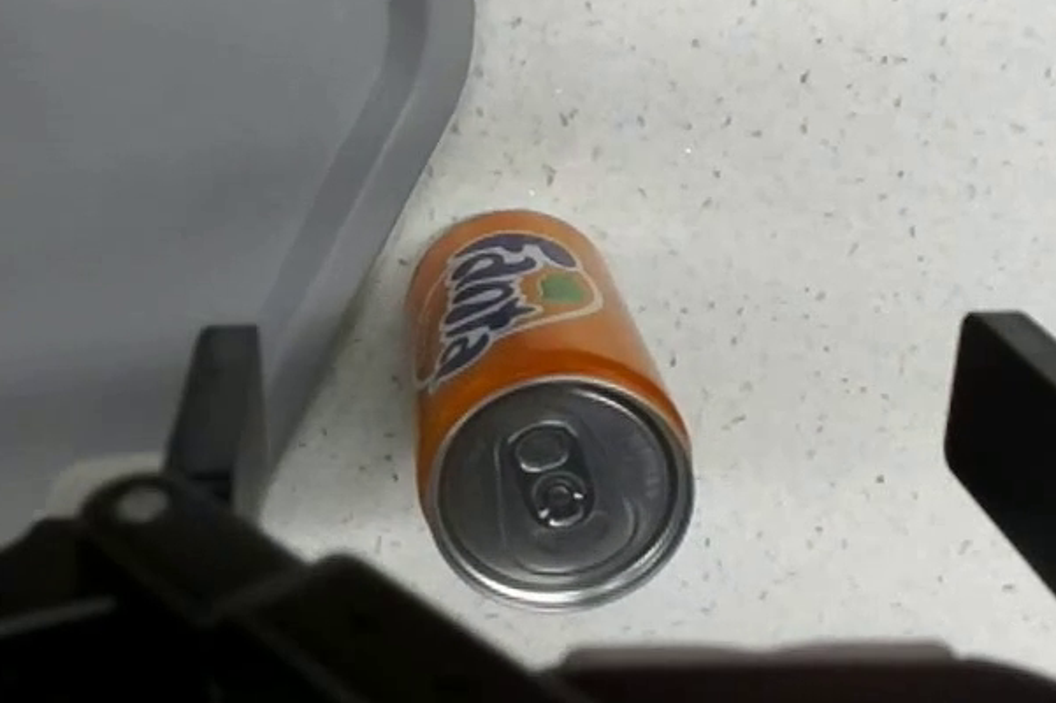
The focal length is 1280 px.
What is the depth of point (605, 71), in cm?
33.4
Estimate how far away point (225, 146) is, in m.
0.339
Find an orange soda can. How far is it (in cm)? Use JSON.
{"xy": [554, 440], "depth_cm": 25.3}
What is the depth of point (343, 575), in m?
0.095
